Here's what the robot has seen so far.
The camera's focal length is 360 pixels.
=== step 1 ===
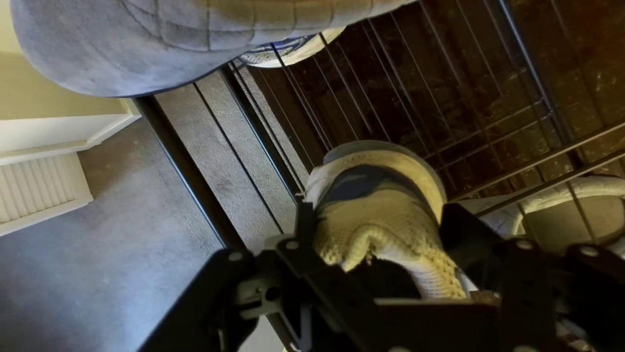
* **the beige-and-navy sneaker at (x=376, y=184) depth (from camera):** 159 mm
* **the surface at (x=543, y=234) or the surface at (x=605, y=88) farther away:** The surface at (x=605, y=88)
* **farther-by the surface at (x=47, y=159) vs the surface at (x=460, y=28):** 1039 mm
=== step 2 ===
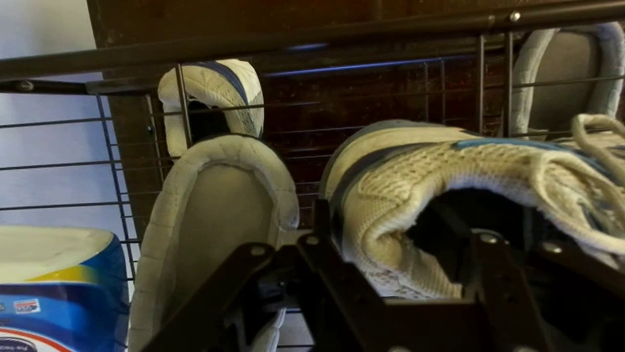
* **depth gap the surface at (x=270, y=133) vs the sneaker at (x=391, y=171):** 402 mm
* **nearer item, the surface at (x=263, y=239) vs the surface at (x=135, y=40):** The surface at (x=263, y=239)
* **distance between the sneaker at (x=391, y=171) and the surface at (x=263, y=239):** 99 mm
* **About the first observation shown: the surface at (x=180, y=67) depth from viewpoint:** 191 mm
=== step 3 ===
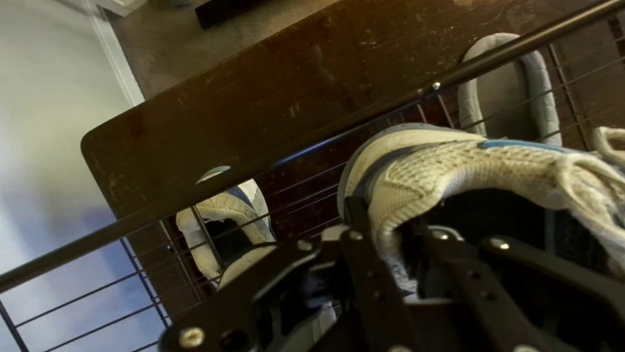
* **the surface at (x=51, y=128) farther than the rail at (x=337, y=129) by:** 649 mm
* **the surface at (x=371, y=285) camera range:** 93 mm
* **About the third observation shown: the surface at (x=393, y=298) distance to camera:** 89 mm
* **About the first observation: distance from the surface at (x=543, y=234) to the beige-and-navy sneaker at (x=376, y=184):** 285 mm
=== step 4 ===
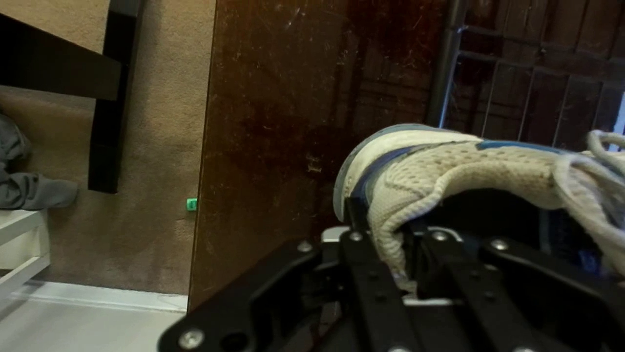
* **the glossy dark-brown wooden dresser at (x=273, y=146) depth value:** 389 mm
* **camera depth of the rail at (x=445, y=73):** 254 mm
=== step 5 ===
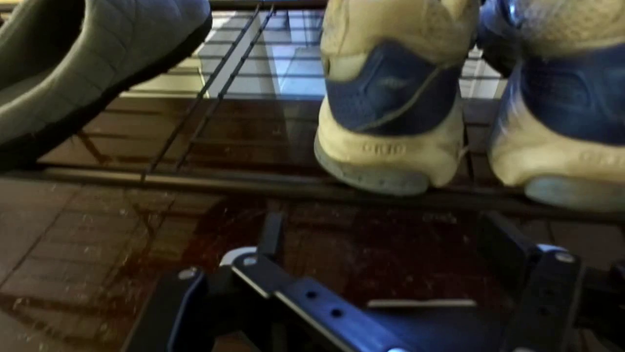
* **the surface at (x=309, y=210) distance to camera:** 377 mm
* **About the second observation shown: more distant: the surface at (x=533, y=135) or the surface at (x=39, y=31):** The surface at (x=39, y=31)
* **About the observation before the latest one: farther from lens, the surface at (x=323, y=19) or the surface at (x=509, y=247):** The surface at (x=323, y=19)
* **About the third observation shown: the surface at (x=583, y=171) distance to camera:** 142 mm
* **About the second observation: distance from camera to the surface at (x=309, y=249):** 119 mm
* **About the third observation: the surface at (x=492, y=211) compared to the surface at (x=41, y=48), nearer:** The surface at (x=492, y=211)
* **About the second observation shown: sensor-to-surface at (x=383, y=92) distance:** 529 mm
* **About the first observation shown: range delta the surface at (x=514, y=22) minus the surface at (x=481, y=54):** -146 mm
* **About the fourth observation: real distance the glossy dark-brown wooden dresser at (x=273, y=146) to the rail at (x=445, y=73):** 196 mm
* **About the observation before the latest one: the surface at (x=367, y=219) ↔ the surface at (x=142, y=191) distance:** 1156 mm
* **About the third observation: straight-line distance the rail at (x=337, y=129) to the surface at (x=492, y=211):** 126 mm
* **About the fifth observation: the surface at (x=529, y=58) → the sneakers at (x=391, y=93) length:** 60 mm
